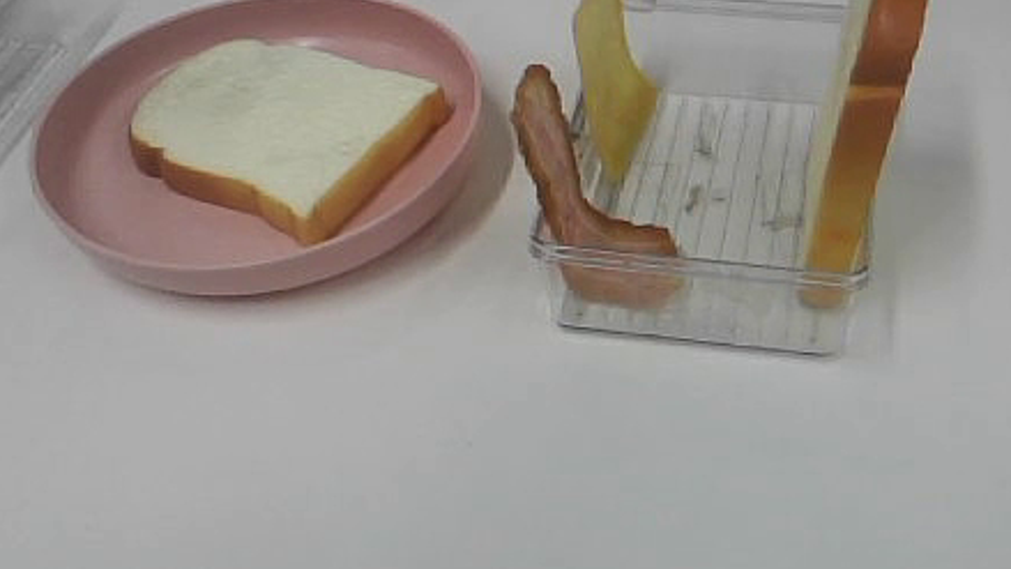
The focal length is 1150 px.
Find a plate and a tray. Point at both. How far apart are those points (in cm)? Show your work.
Plate: pixel (166, 238), depth ≈ 51.8 cm
Tray: pixel (740, 65), depth ≈ 57.1 cm
Offset across the image ≈ 27.8 cm
Depth offset = 57.1 - 51.8 = 5.3 cm
Straight-line distance = √(offset across the image² + depth offset²) = √(27.8² + 5.3²) = 28.3 cm
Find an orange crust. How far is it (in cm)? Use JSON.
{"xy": [397, 146], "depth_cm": 53.9}
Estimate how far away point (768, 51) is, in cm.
56.3
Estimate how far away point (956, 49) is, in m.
0.603
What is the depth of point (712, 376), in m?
0.464
